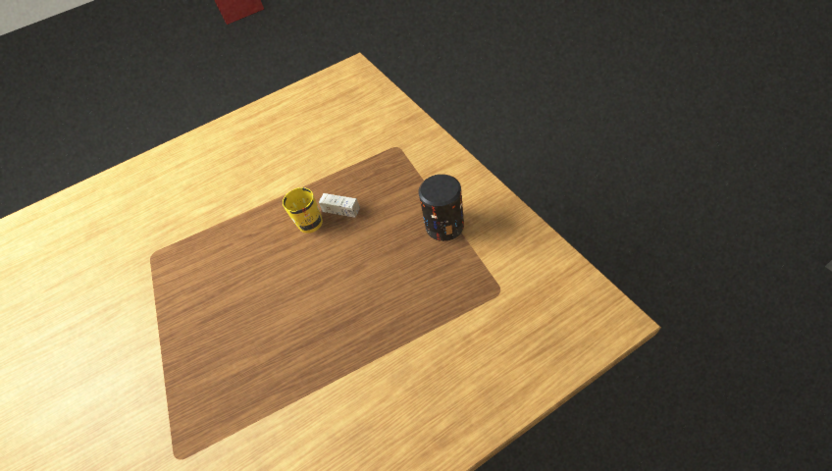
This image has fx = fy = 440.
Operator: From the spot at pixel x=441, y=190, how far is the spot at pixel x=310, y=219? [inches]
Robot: 10.5
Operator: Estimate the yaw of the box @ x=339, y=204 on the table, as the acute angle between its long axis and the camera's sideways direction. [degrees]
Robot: 18
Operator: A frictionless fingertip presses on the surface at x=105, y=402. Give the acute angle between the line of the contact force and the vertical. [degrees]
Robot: 0
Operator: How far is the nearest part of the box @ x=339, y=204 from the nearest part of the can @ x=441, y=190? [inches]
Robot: 5.7
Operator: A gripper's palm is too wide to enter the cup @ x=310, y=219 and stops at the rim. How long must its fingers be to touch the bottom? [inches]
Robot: 2.8
